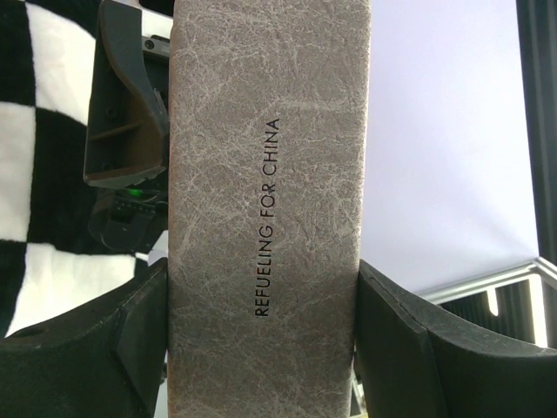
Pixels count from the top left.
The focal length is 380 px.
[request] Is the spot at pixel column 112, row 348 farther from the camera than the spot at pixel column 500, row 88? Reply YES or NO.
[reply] NO
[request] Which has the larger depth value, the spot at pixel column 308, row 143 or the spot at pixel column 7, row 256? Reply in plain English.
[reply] Looks like the spot at pixel column 7, row 256.
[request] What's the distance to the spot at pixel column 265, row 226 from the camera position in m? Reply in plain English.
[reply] Approximately 0.123 metres.
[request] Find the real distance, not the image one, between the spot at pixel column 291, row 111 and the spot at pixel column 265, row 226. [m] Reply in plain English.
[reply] ~0.038 metres
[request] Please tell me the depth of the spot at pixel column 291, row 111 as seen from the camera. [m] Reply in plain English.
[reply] Roughly 0.122 metres from the viewpoint.
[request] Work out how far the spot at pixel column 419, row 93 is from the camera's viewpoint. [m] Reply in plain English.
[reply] The depth is 0.847 metres.
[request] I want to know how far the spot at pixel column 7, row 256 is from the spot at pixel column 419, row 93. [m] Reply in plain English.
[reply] 0.820 metres
